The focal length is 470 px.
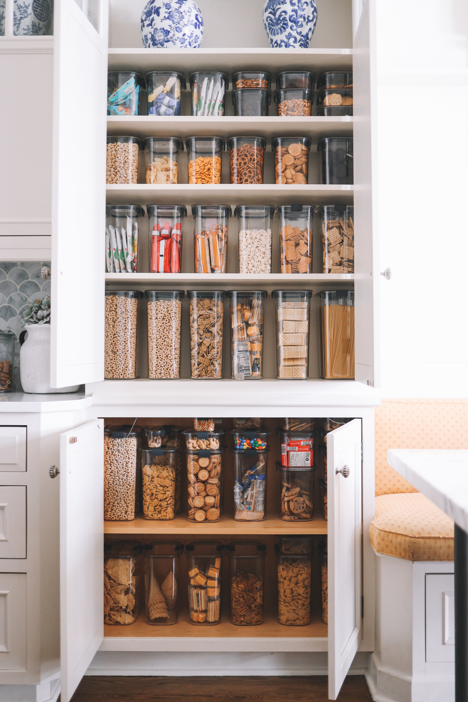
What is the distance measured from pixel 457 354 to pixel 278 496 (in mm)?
1041

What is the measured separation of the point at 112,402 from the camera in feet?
5.58

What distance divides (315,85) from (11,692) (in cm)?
249

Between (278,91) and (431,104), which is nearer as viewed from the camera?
(278,91)

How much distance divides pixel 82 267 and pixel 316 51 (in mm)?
1158

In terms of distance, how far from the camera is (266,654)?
1.75m

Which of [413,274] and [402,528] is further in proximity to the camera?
[413,274]

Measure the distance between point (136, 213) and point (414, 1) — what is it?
151 centimetres

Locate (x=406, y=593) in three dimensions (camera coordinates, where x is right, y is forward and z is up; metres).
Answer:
(0.56, 1.52, -0.79)

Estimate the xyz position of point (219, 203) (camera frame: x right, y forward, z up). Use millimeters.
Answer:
(-60, 1918, 607)

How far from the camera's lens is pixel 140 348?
79.0 inches

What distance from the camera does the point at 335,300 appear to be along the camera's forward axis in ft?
5.78

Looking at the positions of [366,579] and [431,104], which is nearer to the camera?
[366,579]

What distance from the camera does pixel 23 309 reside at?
6.81 ft

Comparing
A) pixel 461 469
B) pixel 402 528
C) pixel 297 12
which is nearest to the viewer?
pixel 461 469

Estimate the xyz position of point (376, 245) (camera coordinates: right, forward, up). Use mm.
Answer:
(437, 1438, 325)

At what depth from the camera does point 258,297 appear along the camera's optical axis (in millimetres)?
1771

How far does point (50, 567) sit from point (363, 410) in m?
1.19

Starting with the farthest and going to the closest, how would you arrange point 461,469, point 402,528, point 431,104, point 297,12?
point 431,104 > point 297,12 > point 402,528 > point 461,469

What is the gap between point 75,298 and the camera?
59.2 inches

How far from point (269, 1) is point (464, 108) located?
0.99m

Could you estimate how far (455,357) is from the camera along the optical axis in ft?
6.99

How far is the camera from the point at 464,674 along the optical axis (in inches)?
38.0
